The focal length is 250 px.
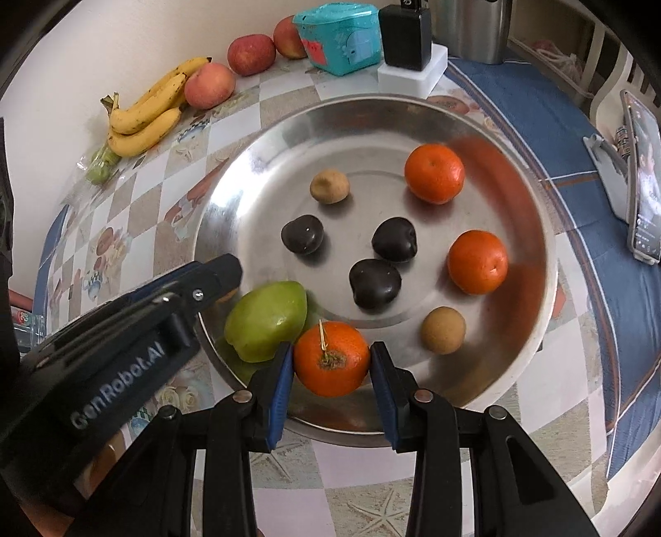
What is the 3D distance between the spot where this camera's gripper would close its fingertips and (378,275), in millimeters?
48

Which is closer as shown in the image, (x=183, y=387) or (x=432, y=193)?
(x=432, y=193)

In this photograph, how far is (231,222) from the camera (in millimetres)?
175

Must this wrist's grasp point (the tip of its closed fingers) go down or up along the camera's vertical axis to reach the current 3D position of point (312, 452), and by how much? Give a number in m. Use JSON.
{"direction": "down", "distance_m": 0.069}

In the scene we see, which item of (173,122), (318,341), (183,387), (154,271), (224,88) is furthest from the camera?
(173,122)

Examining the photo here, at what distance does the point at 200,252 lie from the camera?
15.5cm

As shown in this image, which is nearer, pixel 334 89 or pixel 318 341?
pixel 318 341

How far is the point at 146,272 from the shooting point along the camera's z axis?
204 millimetres

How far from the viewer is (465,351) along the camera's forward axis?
0.127 metres

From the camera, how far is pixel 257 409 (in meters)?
0.073

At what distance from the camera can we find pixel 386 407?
0.079m

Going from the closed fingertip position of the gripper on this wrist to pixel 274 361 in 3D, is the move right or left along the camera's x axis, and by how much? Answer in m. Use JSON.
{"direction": "left", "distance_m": 0.023}

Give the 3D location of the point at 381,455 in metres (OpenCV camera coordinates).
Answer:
(0.032, 0.102, 0.124)

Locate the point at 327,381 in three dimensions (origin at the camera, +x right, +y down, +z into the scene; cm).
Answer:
(-0.1, 4.1, 10.3)

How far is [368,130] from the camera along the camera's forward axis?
0.570 ft

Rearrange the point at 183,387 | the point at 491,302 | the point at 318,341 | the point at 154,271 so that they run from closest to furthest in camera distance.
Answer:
1. the point at 318,341
2. the point at 491,302
3. the point at 183,387
4. the point at 154,271

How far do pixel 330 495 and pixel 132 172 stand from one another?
1.475 ft

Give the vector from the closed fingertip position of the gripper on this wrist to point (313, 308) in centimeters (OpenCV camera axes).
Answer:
(-1.1, -2.2, 2.8)

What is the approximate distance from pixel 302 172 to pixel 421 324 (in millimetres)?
142

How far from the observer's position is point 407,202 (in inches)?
6.41

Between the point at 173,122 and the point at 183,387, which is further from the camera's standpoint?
the point at 173,122

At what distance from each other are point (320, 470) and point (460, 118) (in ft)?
0.842

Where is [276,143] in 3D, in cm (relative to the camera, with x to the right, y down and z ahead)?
(-4.1, -11.1, 17.5)

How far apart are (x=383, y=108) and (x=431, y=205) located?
0.087m

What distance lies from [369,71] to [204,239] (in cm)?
26.2

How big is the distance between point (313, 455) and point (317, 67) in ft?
1.306

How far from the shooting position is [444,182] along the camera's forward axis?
13.1 cm
